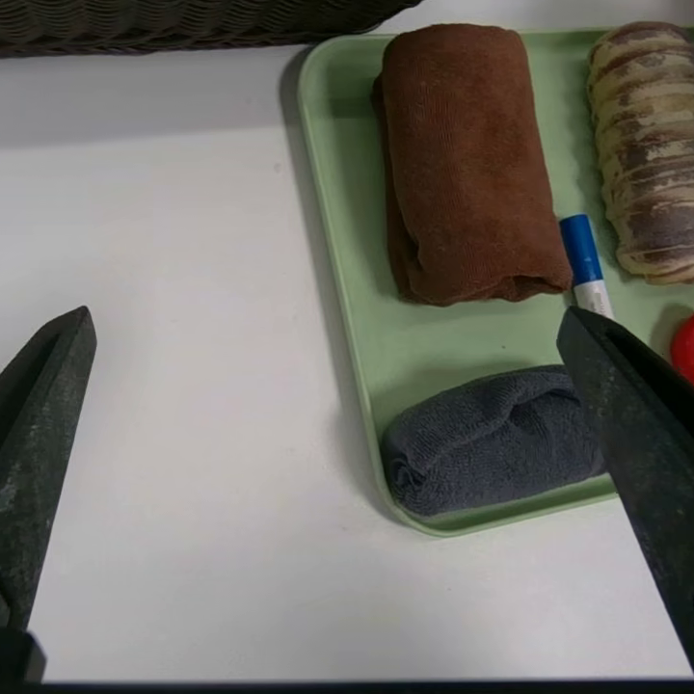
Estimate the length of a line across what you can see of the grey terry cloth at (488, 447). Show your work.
Physical span ≈ 5.4 cm
Opposite edges: (471, 382), (503, 501)
Apparent span = √((503 − 471)² + (501 − 382)²) = 123 px
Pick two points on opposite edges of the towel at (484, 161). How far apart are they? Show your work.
Physical span ≈ 8.0 cm
Opposite edges: (386, 181), (542, 150)
Apparent span = √((542 − 386)² + (181 − 150)²) = 159 px
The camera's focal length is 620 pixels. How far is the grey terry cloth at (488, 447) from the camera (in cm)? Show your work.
Distance from the camera = focal length × physical span / apparent span = 620 × 5.4 / 123 = 27.2 cm
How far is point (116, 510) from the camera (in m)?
0.283
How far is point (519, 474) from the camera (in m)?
0.273
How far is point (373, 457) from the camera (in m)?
0.299
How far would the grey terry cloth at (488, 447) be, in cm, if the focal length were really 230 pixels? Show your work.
Distance from the camera = focal length × physical span / apparent span = 230 × 5.4 / 123 = 10.1 cm
